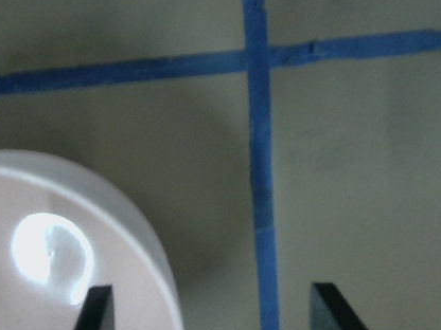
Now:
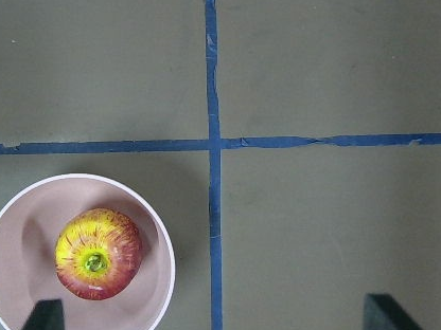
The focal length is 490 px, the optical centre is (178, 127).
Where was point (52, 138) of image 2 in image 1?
out of view
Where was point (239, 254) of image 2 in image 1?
[310, 257]
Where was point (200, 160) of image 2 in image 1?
[231, 92]
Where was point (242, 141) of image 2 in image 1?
[313, 48]
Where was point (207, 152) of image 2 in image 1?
[243, 76]
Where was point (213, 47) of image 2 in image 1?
out of view
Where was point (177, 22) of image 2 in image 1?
out of view
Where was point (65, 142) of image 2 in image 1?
out of view
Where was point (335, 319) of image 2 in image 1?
out of view
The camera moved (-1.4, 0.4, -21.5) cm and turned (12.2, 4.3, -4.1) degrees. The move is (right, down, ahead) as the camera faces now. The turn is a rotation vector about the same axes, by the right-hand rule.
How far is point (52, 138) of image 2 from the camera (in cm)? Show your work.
In image 1: out of view, so can't triangulate
Depth by eye ~ 43.8 cm
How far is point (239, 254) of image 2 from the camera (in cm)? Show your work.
In image 1: (310, 257)
Lens distortion: small
Without the rotation = (310, 257) rotated by (-12.2, -4.3, 4.1) degrees = (267, 383)
Disparity in y = 383 - 254 = 129 px
Pixels from centre = 383 - 127 = 256 px
Depth = (focal length * move down - pixels from centre * move ahead) / disparity = (490 * 0.4 - 256 * (-21.5)) / 129 = (196 - (-5504)) / 129 = 5700 / 129 = 44.2 cm
